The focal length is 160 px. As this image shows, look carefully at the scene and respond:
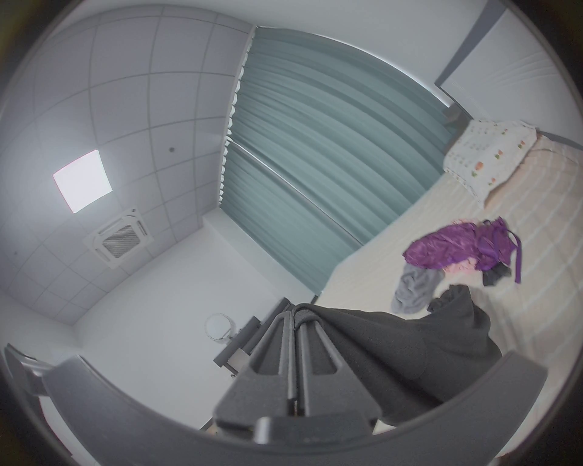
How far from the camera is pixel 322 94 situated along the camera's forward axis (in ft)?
4.03

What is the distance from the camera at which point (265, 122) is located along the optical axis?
172.7 cm

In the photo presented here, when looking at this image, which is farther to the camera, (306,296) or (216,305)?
(306,296)

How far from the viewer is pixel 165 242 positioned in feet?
8.41

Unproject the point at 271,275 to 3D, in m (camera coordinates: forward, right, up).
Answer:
(2.981, -0.386, -0.828)

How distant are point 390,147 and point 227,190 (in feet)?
9.10

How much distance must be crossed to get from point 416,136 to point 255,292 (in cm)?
332.3

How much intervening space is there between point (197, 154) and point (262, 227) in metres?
1.64

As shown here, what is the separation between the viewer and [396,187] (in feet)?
4.38

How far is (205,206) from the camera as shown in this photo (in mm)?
2997

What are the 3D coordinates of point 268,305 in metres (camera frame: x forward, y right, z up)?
(2.897, -0.443, -1.417)

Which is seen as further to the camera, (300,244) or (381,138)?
(300,244)

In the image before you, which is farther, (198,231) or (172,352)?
(198,231)

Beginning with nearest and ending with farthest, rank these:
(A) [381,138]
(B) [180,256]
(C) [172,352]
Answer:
(A) [381,138], (C) [172,352], (B) [180,256]

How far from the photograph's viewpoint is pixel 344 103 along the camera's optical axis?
3.875 ft

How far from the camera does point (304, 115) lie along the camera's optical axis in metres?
1.45

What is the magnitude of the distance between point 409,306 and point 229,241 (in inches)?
122.00

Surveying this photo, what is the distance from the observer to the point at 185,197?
2.38m

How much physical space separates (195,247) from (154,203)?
135.0 cm

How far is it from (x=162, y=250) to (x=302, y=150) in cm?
315.9

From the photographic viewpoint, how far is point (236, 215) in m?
3.16

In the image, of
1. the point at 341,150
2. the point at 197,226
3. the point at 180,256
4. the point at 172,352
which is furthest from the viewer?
the point at 197,226

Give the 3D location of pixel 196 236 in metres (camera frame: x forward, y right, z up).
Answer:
(3.140, -2.072, -0.065)
